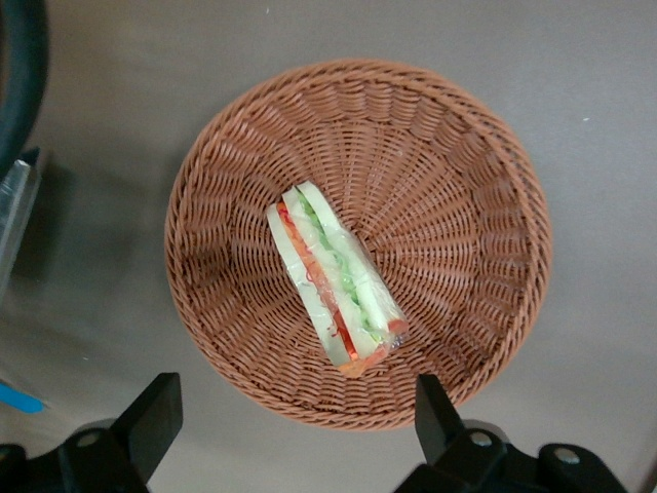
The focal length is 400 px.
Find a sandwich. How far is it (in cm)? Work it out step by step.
Pixel: (335, 291)
Edge pixels: (300, 297), (366, 256)
Size in pixels = sqrt((366 - 300)**2 + (297 - 256)**2) = 78 px
Actual size ~ 5.3 cm
Depth = focal length * actual size / size in pixels = 400 * 5.3 / 78 = 27.2 cm
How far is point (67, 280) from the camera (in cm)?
39.0
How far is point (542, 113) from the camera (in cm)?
31.4
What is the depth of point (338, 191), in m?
0.328
